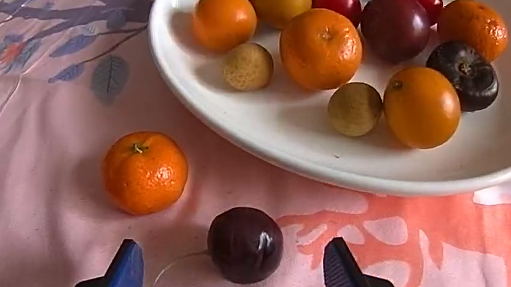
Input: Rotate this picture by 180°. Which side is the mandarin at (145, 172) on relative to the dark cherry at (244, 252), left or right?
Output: right
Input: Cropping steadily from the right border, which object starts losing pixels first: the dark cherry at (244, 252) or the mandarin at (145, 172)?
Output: the dark cherry
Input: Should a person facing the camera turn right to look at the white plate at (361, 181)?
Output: no
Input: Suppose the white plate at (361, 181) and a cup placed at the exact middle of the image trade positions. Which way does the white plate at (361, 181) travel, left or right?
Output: left
